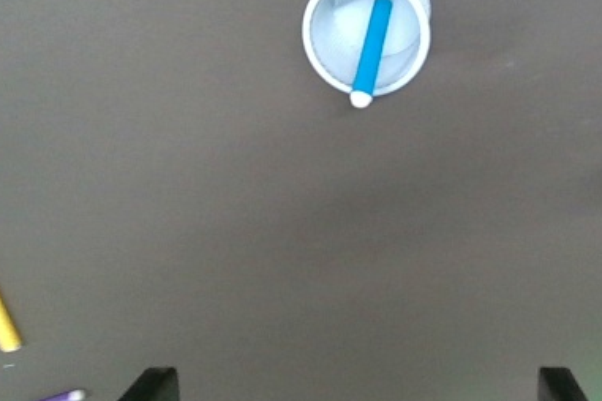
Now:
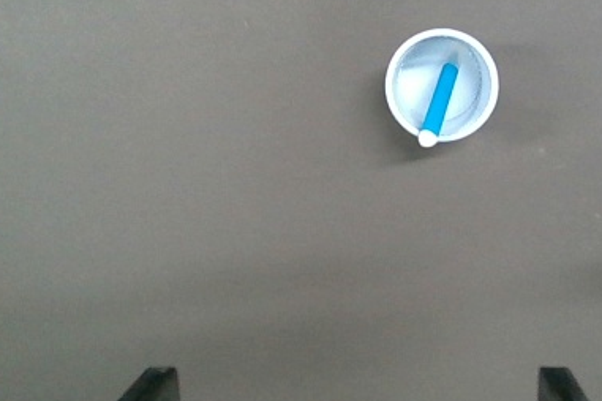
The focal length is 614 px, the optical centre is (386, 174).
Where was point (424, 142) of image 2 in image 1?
[357, 103]
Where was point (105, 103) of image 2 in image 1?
[55, 103]
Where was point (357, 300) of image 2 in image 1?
[353, 247]
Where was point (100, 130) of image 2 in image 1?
[60, 130]
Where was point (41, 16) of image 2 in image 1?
out of view
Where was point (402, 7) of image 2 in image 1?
out of view
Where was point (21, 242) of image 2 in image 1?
[30, 245]
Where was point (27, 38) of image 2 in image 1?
out of view
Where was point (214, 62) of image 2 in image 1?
[144, 40]
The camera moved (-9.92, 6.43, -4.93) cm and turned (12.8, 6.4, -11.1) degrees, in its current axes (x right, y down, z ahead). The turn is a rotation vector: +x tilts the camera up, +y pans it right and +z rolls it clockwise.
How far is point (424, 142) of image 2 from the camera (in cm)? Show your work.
Match in image 1: (357, 103)
Lens distortion: small
With the camera's turn undone = (357, 103) rotated by (-12.8, -6.4, 11.1) degrees = (289, 229)
Shift in x = 289 − 424 = -135 px
Pixels from centre = 289 − 386 = -97 px
Depth = (focal length × move right − pixels from centre × move ahead) / shift = (614 × (-9.92) − (-97) × (-4.93)) / (-135) = (-6090.88 − 478.21) / (-135) = -6569.09 / (-135) = 48.7 cm
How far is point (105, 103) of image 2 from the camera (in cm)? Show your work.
Match in image 1: (55, 103)
Lens distortion: small
With the camera's turn undone = (55, 103) rotated by (-12.8, -6.4, 11.1) degrees = (-26, 167)
Shift in x = -26 − 105 = -131 px
Pixels from centre = -26 − 386 = -412 px
Depth = (focal length × move right − pixels from centre × move ahead) / shift = (614 × (-9.92) − (-412) × (-4.93)) / (-131) = (-6090.88 − 2031.16) / (-131) = -8122.04 / (-131) = 62.0 cm
